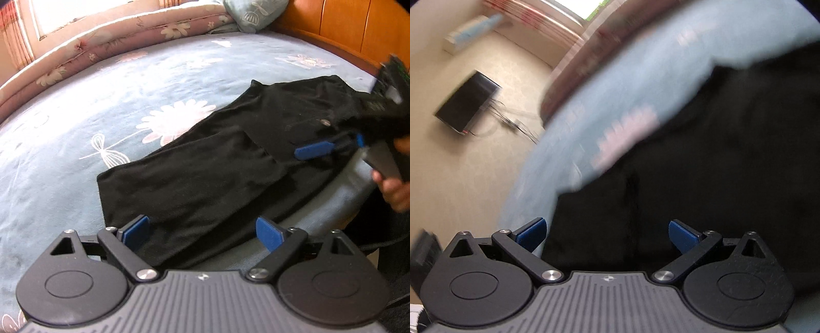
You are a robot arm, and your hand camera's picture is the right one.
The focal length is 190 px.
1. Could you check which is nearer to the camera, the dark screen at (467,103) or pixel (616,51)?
Pixel (616,51), by the look of it.
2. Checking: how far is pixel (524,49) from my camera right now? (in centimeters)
Around 211.6 cm.
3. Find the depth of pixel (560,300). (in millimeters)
45 mm, roughly.
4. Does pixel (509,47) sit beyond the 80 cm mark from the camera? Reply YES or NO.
YES.
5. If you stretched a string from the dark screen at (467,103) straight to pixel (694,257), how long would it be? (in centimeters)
My estimate is 213.1 cm.
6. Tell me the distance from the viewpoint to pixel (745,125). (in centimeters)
I'd estimate 13.0 cm.
